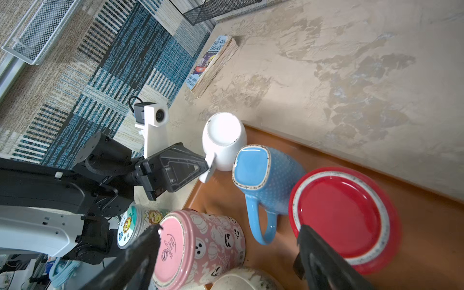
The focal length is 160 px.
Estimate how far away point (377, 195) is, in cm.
12.8
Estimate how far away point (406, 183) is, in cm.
17.5
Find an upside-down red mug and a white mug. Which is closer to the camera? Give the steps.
Upside-down red mug: pixel (341, 215), depth ≈ 13.9 cm
White mug: pixel (223, 143), depth ≈ 23.8 cm
Compare the depths: 13.9 < 23.8
Closer to the camera: upside-down red mug
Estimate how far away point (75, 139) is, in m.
0.57
